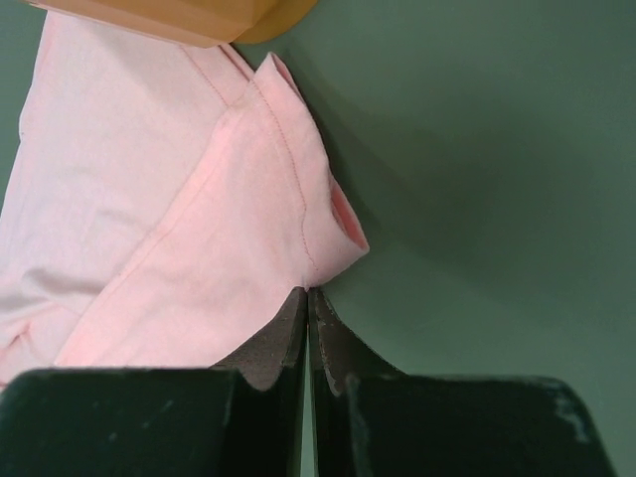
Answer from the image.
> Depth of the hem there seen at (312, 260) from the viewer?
Maybe 17.2cm.
